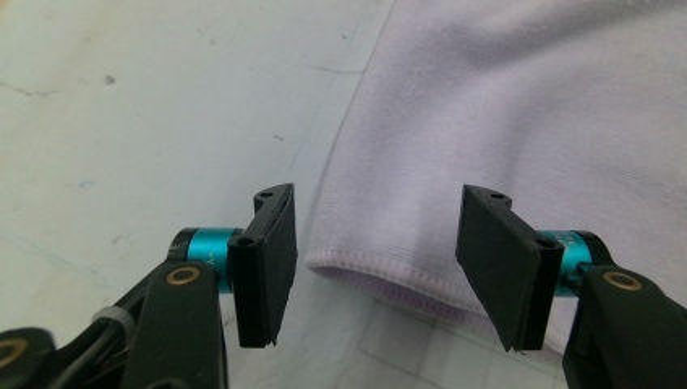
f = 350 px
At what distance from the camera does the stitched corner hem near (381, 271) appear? 12.0 cm.
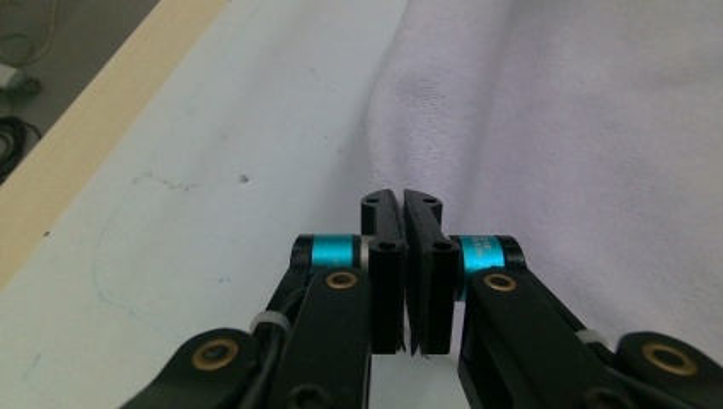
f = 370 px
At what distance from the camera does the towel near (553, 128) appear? 20.3 cm.
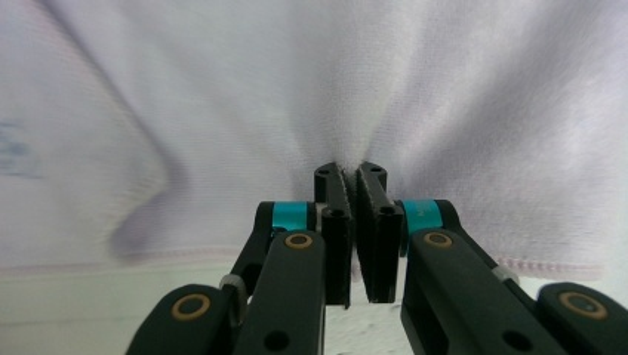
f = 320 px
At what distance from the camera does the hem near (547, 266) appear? 12.3 cm.
